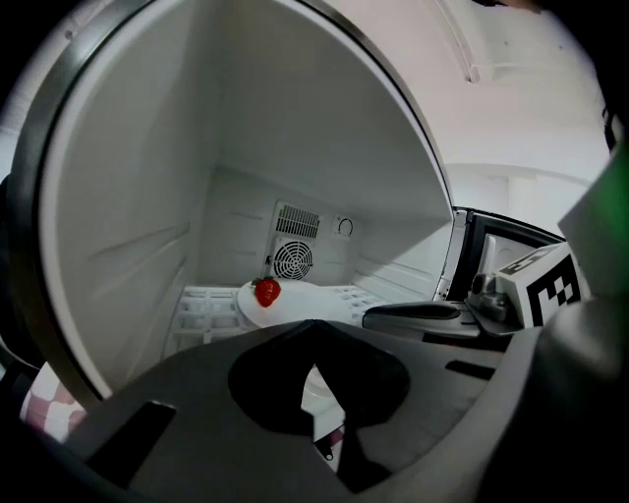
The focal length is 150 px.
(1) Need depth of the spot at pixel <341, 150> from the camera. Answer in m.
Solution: 0.118 meters
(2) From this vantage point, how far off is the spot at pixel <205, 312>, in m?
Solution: 0.137 meters
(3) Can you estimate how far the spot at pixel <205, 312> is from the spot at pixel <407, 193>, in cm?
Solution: 28.4 centimeters
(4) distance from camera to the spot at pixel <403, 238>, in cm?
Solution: 27.8 centimeters
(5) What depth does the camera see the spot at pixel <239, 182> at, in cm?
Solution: 19.9 centimeters
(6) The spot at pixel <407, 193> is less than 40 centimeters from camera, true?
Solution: yes
